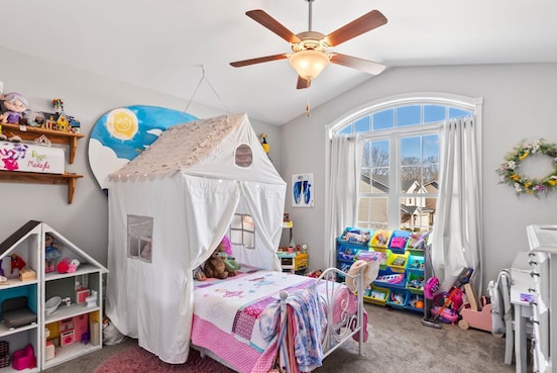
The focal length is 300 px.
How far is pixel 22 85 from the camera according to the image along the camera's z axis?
9.51 ft

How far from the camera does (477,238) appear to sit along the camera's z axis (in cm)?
369

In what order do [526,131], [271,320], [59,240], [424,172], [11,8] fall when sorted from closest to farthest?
[271,320] < [11,8] < [59,240] < [526,131] < [424,172]

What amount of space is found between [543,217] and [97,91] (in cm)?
513

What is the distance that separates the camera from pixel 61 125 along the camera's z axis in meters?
3.02

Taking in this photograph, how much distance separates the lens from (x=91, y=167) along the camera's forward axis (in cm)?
332

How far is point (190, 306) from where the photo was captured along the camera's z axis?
262 cm

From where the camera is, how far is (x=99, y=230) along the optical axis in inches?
134

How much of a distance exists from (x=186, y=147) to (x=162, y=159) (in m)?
0.26

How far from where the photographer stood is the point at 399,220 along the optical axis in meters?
4.51

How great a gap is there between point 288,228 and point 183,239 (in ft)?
9.91

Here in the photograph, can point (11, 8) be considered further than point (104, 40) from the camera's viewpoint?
No

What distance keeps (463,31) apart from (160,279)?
3753mm

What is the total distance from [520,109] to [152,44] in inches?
163

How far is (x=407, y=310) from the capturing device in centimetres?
397

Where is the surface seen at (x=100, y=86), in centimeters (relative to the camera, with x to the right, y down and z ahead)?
(-194, -108, 341)

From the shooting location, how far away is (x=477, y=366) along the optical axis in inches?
104

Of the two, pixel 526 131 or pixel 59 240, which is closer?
pixel 59 240

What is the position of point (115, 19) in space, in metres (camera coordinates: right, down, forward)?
(-1.41, -1.44, 2.73)

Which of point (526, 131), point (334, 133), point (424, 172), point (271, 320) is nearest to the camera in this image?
point (271, 320)

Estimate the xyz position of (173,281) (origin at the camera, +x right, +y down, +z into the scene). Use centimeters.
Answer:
(-91, 83, 265)

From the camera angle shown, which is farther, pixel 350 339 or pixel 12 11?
pixel 350 339

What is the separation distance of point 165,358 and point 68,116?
2.51m
